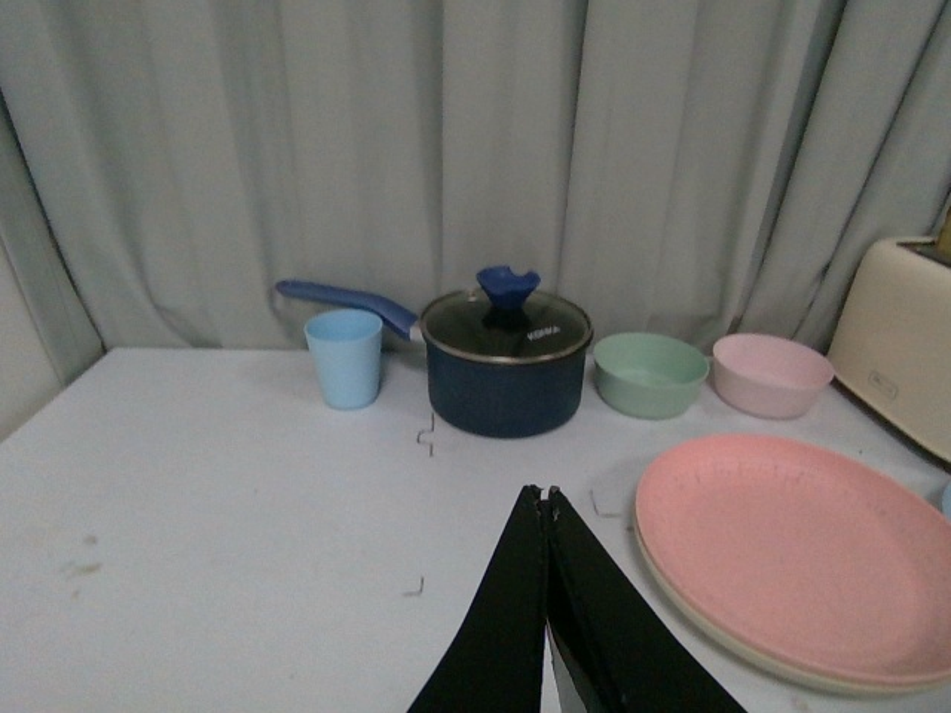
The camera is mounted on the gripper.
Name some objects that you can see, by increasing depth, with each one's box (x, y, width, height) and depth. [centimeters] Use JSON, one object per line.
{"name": "pink plate", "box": [634, 435, 317, 259], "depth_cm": 42.7}
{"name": "dark blue saucepan", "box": [275, 267, 318, 171], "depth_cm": 56.0}
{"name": "light blue cup", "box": [305, 309, 77, 101], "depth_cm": 56.8}
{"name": "cream toaster", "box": [828, 232, 123, 231], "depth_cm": 58.9}
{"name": "gray curtain", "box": [0, 0, 951, 348], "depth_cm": 59.1}
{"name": "green bowl", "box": [593, 333, 116, 86], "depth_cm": 67.4}
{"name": "pink bowl", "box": [712, 334, 122, 85], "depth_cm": 67.5}

